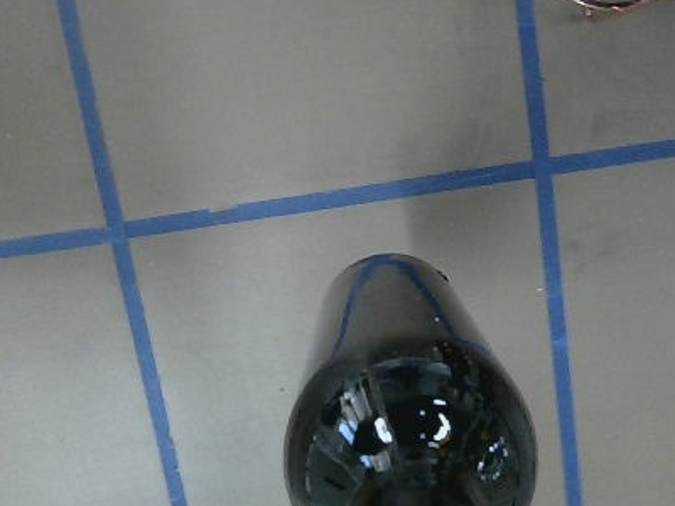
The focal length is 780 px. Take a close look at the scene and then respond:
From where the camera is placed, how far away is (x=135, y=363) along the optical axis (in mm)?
469

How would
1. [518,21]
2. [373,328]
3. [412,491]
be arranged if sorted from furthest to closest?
[518,21] > [373,328] > [412,491]

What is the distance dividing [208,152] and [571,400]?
10.16 inches

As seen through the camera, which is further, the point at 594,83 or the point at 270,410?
the point at 270,410

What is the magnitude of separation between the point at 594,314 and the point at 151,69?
0.287m

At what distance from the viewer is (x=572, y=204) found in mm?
441

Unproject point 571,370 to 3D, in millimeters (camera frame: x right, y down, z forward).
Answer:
(140, 70, 457)

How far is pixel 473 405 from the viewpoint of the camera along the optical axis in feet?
0.644

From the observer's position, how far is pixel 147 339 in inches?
18.36

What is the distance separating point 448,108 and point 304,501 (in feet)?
0.921

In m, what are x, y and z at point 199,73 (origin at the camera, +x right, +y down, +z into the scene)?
(-0.075, -0.098, 0.439)

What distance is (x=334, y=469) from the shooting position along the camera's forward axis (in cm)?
19.9

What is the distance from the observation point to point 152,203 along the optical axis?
1.485ft

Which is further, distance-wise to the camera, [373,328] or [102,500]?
[102,500]

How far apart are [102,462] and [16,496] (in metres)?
0.060

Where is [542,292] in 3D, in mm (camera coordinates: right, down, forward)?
(120, 23, 450)

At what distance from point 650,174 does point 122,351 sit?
32.3 cm

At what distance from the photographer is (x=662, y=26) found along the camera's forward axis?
1.385ft

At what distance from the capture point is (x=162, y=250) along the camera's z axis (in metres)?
0.457

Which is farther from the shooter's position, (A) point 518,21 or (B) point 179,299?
(B) point 179,299

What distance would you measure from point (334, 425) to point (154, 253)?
27.9cm

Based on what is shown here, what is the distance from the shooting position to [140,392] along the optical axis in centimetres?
47.2

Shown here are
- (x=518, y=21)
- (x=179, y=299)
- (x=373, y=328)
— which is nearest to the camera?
(x=373, y=328)
